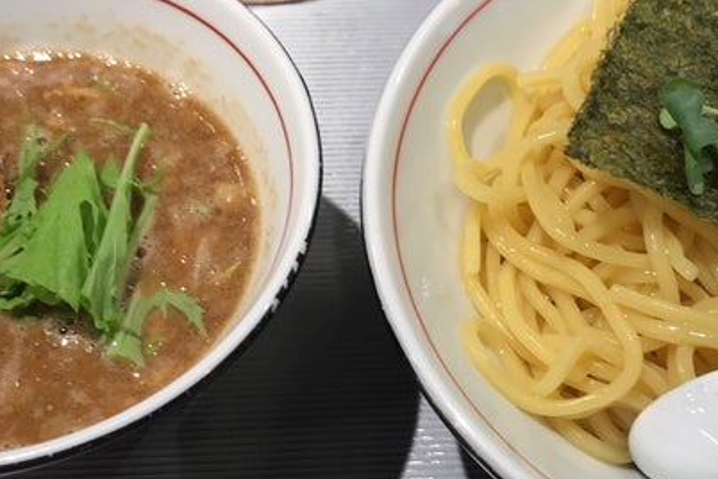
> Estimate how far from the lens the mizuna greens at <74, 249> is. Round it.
about 0.42 m
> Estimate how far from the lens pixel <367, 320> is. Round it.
about 0.49 m
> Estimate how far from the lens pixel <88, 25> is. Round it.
about 0.46 m
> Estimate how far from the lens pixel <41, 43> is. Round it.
about 0.47 m
